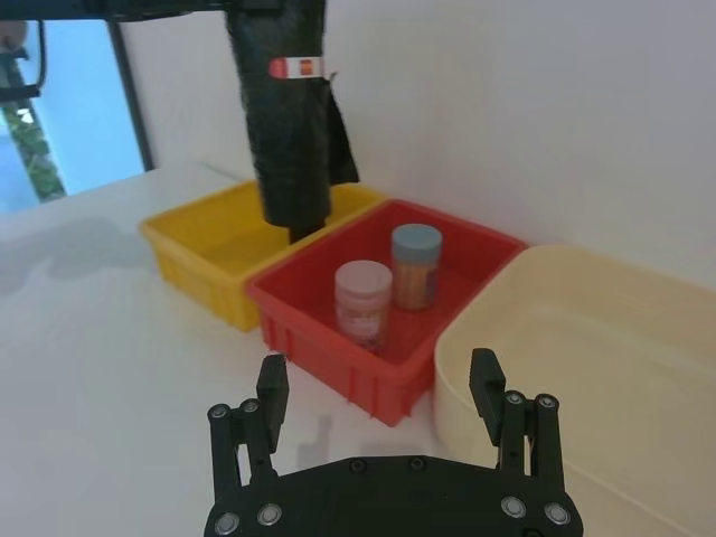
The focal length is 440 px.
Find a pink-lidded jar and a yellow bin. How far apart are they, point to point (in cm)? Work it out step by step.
Pink-lidded jar: at (364, 282), depth ≈ 37.7 cm
Yellow bin: at (213, 243), depth ≈ 56.9 cm
Difference across the image ≈ 19.7 cm
Depth difference = 56.9 - 37.7 = 19.2 cm
Straight-line distance = √(difference across the image² + depth difference²) = √(19.7² + 19.2²) = 27.5 cm
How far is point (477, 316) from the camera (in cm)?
37.8
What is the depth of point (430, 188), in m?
0.53
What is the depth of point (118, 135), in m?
0.98
